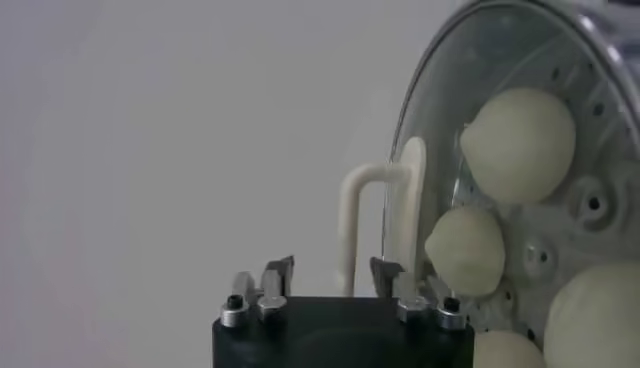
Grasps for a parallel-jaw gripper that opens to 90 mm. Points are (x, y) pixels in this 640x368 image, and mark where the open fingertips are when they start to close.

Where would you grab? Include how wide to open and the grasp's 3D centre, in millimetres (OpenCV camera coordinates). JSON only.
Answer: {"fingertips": [[511, 210], [522, 82]], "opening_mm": 90, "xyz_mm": [137, -27, 229]}

